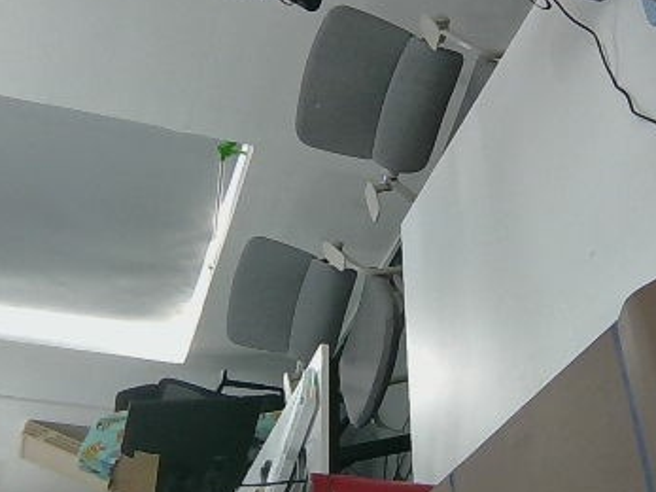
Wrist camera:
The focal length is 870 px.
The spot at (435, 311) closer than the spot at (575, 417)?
No
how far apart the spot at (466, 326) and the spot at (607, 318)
Roughly 20.7 inches
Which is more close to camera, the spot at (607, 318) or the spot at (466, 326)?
The spot at (607, 318)
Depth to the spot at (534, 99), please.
Roughly 56.3 inches
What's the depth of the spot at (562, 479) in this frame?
Roughly 37.9 inches
